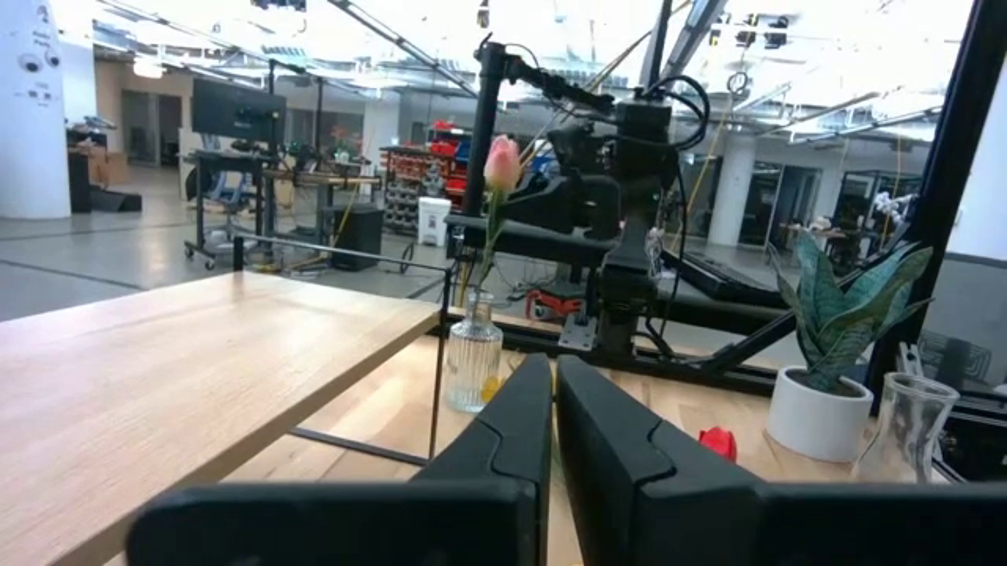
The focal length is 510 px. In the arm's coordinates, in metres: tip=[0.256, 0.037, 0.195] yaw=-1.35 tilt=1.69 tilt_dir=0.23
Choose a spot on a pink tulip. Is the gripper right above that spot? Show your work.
Pink tulip: pixel (501, 172)
Where the gripper would land: below the picture
Offset right in the picture ≈ -0.022 m
Offset up in the picture ≈ 0.431 m
Picture right, in the arm's axes = (cos(yaw), sin(yaw)) = (cos(-1.35), sin(-1.35)) = (0.219, -0.976)
Picture up, in the arm's axes = (-sin(yaw), cos(yaw)) = (0.976, 0.219)
Move = offset right × picture right + offset up × picture up = -0.022 × (0.219, -0.976) + 0.431 × (0.976, 0.219) = (0.416, 0.116) m
Goal = tip + move = (0.256, 0.037) + (0.416, 0.116) = (0.672, 0.153) m
Length of the move = √(0.416² + 0.116²) = 0.432 m
Lined up (within 0.02 m)? 0.432 ≥ 0.02, so no
